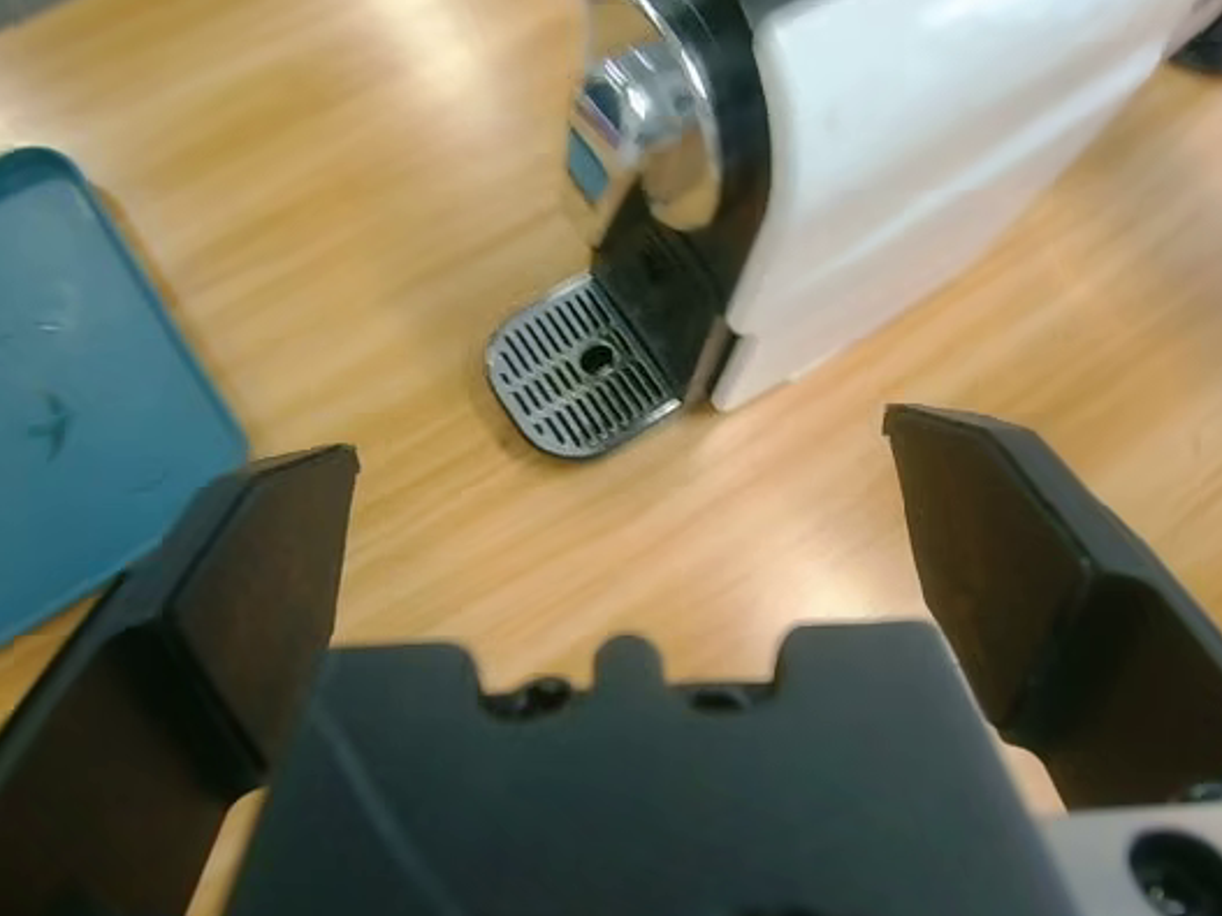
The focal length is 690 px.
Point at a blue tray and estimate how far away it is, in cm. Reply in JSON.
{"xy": [47, 425], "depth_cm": 33.3}
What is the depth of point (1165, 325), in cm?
39.5
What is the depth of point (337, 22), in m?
0.401
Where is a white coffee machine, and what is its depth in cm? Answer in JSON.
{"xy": [835, 84], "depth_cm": 17.0}
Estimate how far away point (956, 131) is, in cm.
20.3
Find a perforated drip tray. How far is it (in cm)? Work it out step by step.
Location: (573, 379)
Endpoints: (529, 308), (619, 443)
Size in pixels = √((619 - 529)² + (443 - 308)²) = 162 px
Actual size ≈ 8.1 cm
Depth = focal length × actual size / size in pixels = 690 × 8.1 / 162 = 34.5 cm
